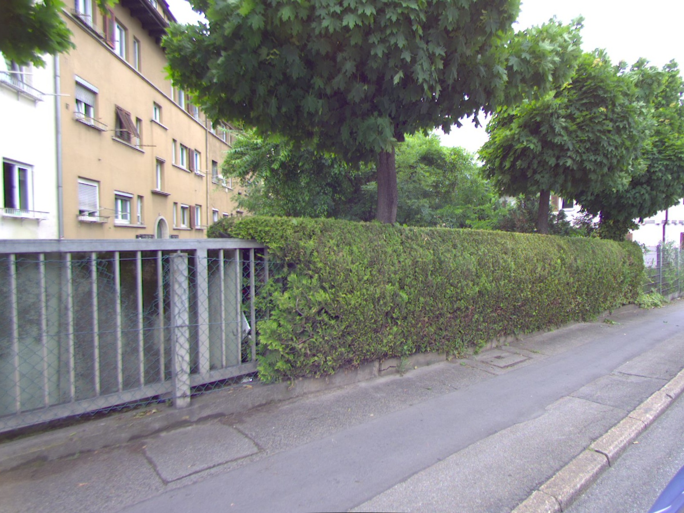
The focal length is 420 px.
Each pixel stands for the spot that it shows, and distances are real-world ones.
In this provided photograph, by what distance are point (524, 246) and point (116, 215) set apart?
14.6m

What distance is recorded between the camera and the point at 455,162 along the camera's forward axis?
12369mm

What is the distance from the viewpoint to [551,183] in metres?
7.22

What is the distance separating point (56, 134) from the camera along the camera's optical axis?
12.2 meters

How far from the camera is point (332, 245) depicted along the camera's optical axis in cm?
391

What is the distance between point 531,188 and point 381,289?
179 inches

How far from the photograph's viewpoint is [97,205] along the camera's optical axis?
14.3m

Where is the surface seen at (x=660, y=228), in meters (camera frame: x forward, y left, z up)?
(24.97, -19.38, 1.63)

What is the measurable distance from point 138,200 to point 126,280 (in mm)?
15943

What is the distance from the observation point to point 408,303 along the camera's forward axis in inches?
179

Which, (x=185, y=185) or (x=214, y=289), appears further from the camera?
(x=185, y=185)

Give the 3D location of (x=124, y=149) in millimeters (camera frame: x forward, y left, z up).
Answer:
(15944, 7999, 3784)

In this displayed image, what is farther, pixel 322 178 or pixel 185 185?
pixel 185 185

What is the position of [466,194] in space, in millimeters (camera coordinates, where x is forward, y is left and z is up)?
(13487, -4018, 1913)

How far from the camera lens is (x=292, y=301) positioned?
366cm

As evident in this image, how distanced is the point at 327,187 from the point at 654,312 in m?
9.07

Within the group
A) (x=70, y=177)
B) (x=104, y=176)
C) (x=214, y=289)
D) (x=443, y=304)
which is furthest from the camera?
(x=104, y=176)

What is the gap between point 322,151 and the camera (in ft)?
17.2

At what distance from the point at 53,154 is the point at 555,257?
42.1 ft

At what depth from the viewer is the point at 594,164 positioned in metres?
6.78

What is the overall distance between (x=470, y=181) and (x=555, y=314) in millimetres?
6870

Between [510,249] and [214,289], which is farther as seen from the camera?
[510,249]

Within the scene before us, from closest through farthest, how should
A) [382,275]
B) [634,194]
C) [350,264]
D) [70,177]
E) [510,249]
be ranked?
[350,264] < [382,275] < [510,249] < [634,194] < [70,177]
